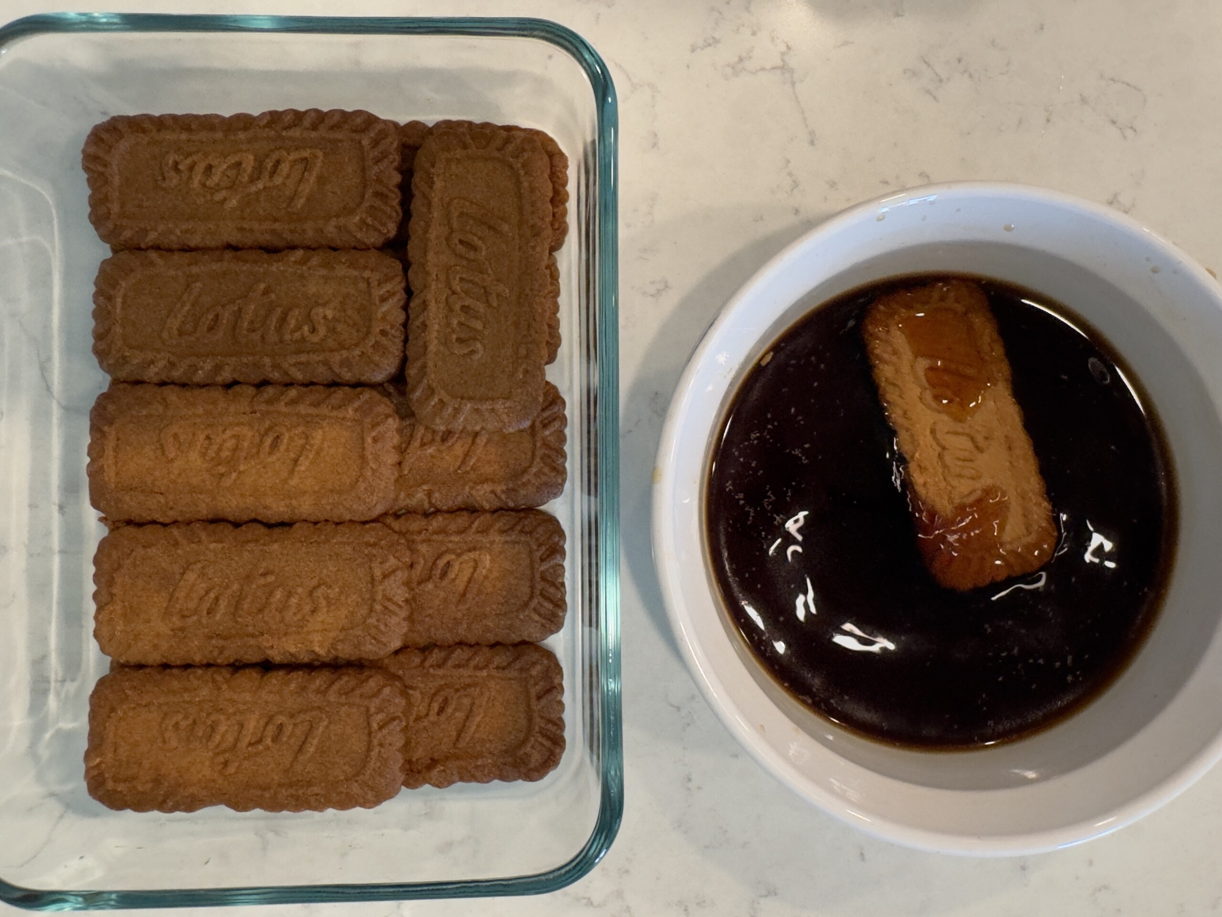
How far do you reckon the point at 508,171 is from the stack of cookie located at 323,457 (cm)? 6.9
What's the depth of the stack of cookie in this frame (cm)? 25.1
How much distance separates the camera from the point at 773,624 (cm)? 24.6
The dark coffee liquid is how far from the camera (cm)? 24.8
how about the point at 970,653, is it farther than 43 centimeters from the camera no
